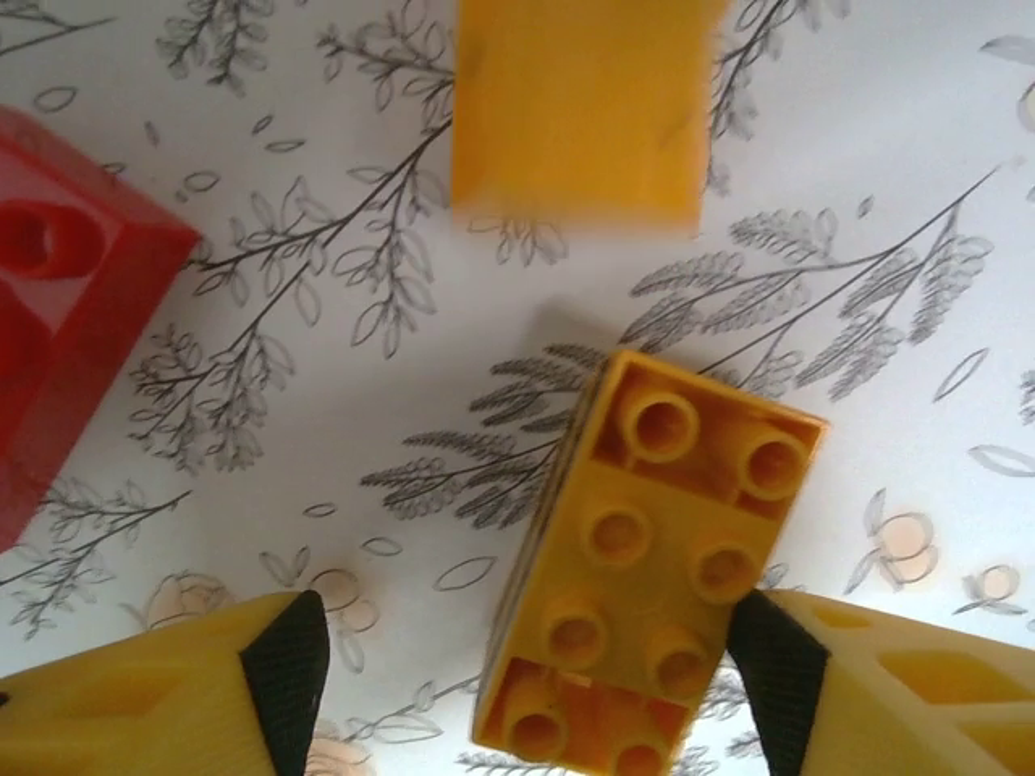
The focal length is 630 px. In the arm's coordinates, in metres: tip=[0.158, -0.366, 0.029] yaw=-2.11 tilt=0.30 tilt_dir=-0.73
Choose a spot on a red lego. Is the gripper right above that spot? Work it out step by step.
Red lego: pixel (91, 254)
Going straight down, the gripper lands at: (535, 619)
Error right in the image ≈ -0.057 m
Error up in the image ≈ 0.054 m
Image right, in the arm's axes = (cos(yaw), sin(yaw)) = (cos(-2.11), sin(-2.11)) = (-0.513, -0.858)
Image up, in the arm's axes = (-sin(yaw), cos(yaw)) = (0.858, -0.513)
Move = error right * image right + error up * image up = -0.057 * (-0.513, -0.858) + 0.054 * (0.858, -0.513) = (0.076, 0.021) m
Target = tip + move = (0.158, -0.366) + (0.076, 0.021) = (0.234, -0.345) m
Length of the move = sqrt(0.076^2 + 0.021^2) = 0.079 m
Lined up (within 0.02 m)? 0.079 >= 0.02, so no
